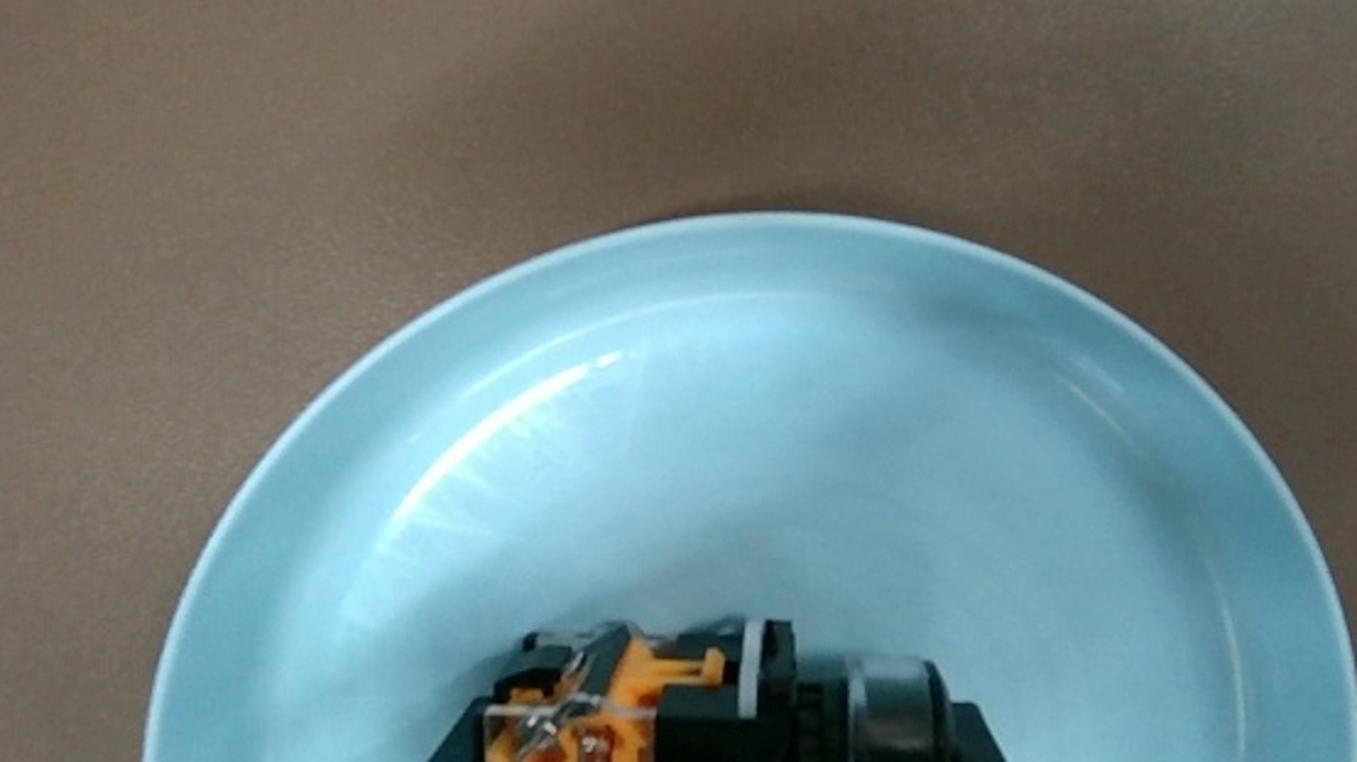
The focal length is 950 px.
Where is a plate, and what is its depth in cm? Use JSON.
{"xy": [865, 432], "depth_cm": 14.5}
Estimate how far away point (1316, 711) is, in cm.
15.4
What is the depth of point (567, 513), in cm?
14.5
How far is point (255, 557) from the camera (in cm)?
13.4
